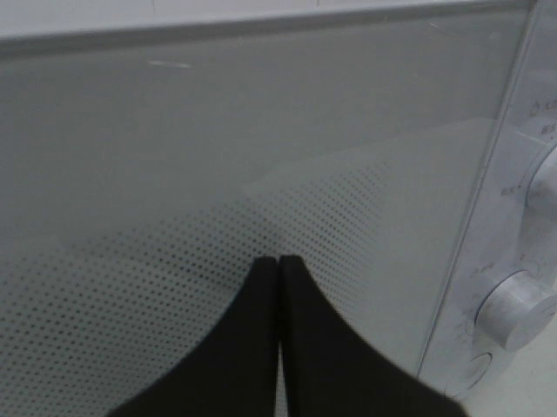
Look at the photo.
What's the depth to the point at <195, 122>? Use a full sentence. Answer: In this image, the depth of the point at <195, 122> is roughly 10.0 centimetres.
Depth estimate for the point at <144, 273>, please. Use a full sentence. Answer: The distance between the lens and the point at <144, 273> is 11.1 centimetres.
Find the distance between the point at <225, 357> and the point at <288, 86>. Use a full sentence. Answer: A string stretched from the point at <225, 357> to the point at <288, 86> would measure 6.6 centimetres.
